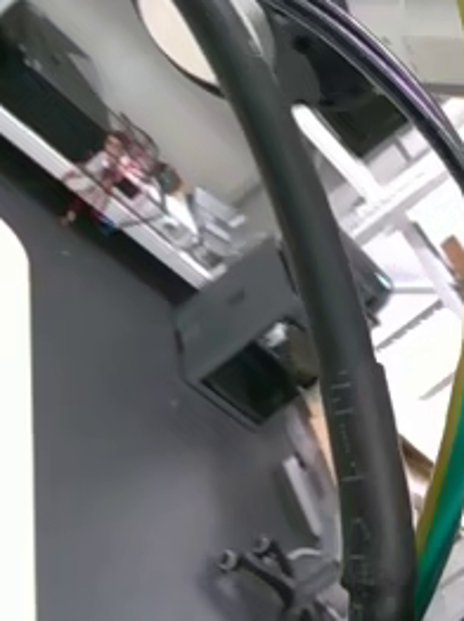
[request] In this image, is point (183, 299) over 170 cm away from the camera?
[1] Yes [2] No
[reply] 1
